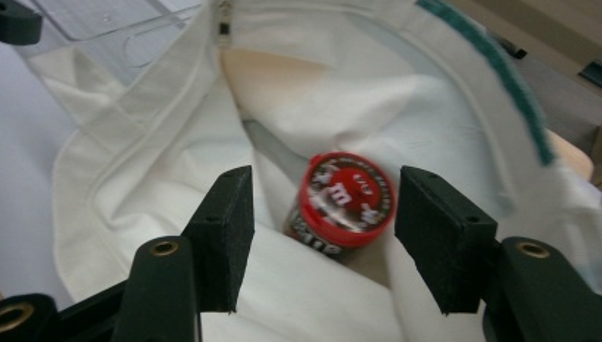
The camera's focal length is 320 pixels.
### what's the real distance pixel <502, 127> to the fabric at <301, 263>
142 mm

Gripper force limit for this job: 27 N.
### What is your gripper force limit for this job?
27 N

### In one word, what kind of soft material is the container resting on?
Fabric

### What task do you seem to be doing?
I seem to be picking up or placing a red-lidded container in a white fabric bag.

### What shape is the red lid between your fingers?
Round, like a disc

